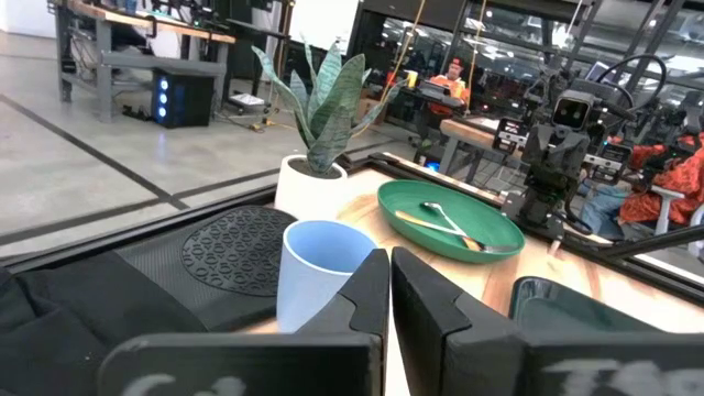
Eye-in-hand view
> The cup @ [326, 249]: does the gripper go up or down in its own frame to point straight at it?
down
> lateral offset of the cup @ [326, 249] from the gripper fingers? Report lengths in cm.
3.5 to the left
